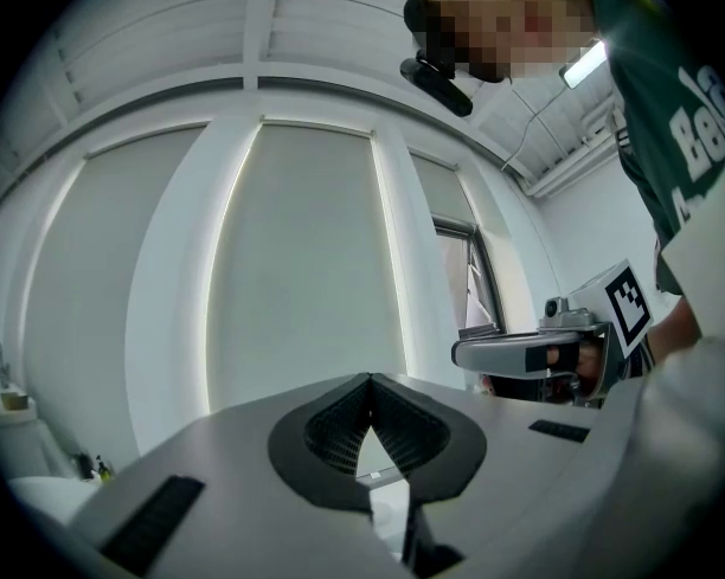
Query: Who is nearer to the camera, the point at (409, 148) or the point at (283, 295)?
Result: point at (283, 295)
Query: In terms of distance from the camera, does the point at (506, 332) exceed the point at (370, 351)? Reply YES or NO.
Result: YES
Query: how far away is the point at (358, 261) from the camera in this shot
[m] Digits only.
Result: 0.749
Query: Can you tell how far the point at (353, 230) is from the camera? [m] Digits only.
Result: 0.786
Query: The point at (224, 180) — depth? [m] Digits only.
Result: 0.585
